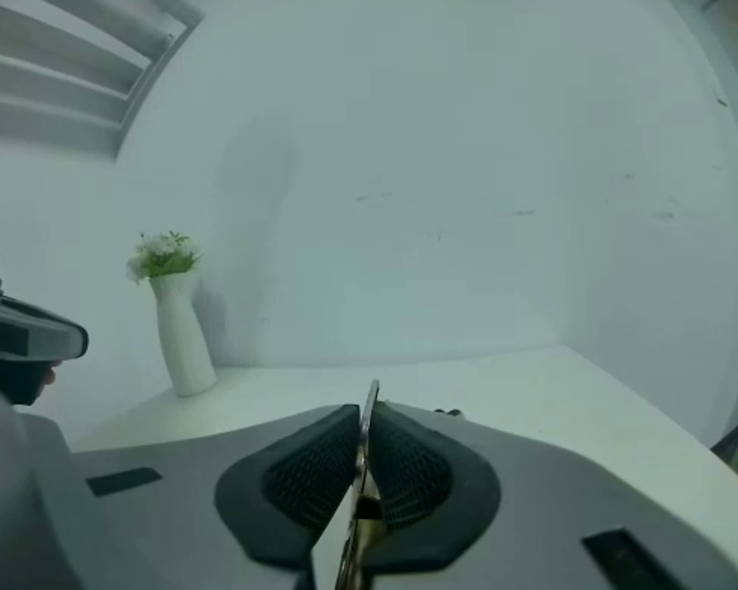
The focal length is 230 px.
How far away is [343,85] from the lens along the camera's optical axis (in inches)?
14.63

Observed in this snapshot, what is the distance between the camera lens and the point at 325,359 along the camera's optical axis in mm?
456

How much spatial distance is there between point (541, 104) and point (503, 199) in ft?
0.756

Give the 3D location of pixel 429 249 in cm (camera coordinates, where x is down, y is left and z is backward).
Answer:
(-7.9, -10.6, -38.7)

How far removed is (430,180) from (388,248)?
14.4cm

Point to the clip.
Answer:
(370, 412)

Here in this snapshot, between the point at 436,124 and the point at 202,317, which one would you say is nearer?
the point at 436,124

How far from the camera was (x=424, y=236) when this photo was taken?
385 mm

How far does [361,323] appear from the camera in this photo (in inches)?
16.96

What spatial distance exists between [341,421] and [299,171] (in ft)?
1.526

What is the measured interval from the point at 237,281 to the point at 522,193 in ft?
2.003

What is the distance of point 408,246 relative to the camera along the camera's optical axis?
15.52 inches

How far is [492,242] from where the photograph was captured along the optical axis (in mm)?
361

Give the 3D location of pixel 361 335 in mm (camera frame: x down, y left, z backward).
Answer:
(78, 15, -434)

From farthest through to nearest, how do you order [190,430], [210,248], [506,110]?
[210,248], [506,110], [190,430]

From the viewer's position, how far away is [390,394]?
32.6 cm

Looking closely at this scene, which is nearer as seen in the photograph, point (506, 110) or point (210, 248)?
point (506, 110)

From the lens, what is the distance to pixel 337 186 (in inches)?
15.99
